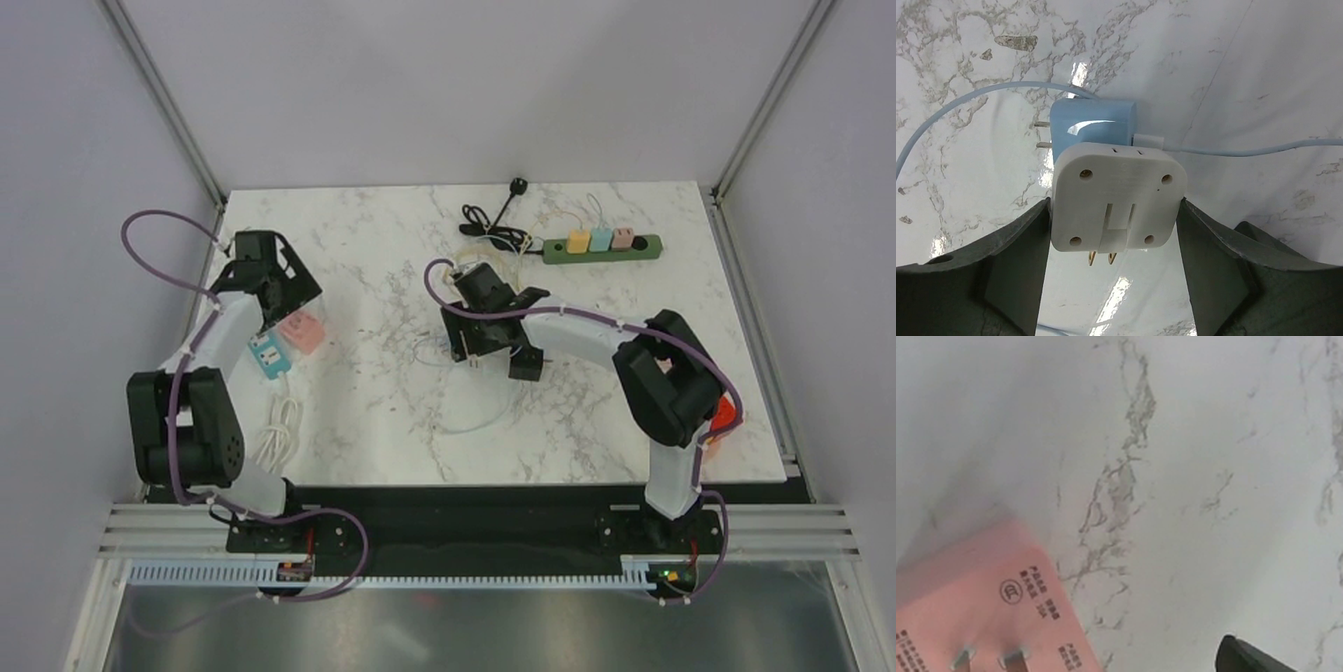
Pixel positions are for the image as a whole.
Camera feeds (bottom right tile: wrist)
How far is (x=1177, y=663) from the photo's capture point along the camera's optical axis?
0.262 meters

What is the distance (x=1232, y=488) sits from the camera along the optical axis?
0.262 meters

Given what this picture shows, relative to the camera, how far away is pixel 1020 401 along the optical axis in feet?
0.750

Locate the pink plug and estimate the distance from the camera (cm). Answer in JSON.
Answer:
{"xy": [988, 659], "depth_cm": 17.2}

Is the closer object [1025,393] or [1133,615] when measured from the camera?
[1025,393]

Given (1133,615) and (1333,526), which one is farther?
(1333,526)

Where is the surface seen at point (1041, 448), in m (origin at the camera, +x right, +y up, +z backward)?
(-0.030, 0.021, -0.233)

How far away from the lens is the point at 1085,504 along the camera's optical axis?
241 millimetres

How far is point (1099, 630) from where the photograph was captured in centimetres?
24.8

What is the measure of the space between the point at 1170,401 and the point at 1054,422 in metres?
0.048

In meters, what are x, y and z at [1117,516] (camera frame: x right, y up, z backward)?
(-0.001, -0.006, -0.246)

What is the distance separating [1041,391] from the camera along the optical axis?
9.09 inches

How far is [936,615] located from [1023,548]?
1.27 inches

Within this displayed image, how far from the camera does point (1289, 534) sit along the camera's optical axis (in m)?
0.273

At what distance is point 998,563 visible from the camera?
171mm

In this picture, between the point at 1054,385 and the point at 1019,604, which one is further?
the point at 1054,385

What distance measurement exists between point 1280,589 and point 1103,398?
0.118 m

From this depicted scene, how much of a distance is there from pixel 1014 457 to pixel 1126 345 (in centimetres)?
6.1
